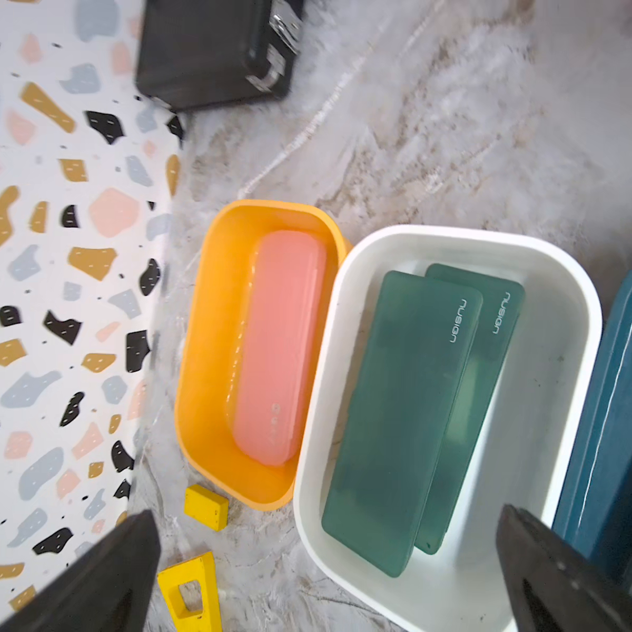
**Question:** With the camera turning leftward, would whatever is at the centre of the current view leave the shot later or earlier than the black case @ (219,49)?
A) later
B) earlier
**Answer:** B) earlier

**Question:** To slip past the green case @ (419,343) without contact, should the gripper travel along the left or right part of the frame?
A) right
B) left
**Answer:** B) left

